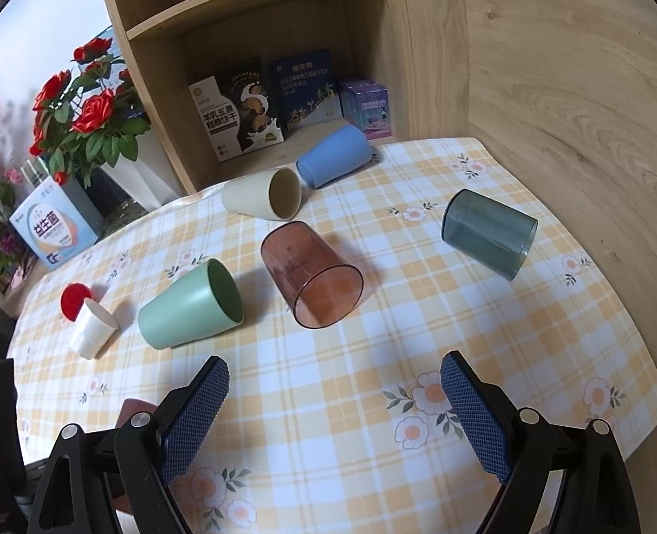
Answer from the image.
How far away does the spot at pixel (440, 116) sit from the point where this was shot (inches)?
18 in
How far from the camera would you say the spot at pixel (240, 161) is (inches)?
25 in
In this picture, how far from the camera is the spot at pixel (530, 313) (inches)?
9 in
